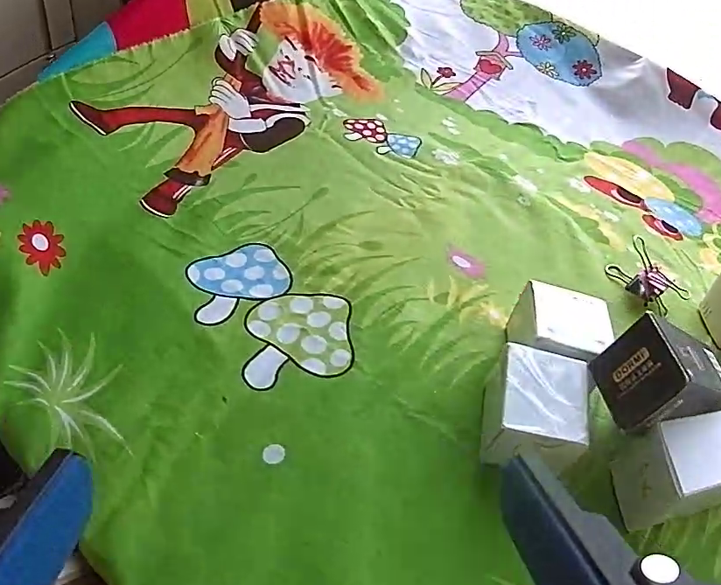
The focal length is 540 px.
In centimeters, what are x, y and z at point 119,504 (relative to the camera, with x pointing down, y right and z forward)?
(8.5, -9.4, 18.6)

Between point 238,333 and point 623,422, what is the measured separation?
179 millimetres

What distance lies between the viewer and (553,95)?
1.602 feet

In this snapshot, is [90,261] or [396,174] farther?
[396,174]

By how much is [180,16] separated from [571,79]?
389 mm

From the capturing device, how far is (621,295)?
0.315 m

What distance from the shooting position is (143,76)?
34.7 cm

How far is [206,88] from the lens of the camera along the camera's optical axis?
0.375m

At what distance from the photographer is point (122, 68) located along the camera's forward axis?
335 millimetres

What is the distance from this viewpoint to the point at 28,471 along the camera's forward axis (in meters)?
0.189

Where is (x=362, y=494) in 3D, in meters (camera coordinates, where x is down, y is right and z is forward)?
(0.081, 0.002, 0.207)

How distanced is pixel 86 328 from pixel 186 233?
83mm

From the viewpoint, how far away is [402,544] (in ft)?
0.638

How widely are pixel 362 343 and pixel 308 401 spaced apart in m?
0.042

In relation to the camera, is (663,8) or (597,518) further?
(663,8)

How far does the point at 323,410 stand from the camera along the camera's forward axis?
230mm

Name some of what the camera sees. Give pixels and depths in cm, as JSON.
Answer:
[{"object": "green mat", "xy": [290, 503], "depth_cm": 19.9}, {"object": "loose boxes", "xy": [640, 407], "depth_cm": 19.6}]

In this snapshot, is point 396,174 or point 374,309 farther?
point 396,174
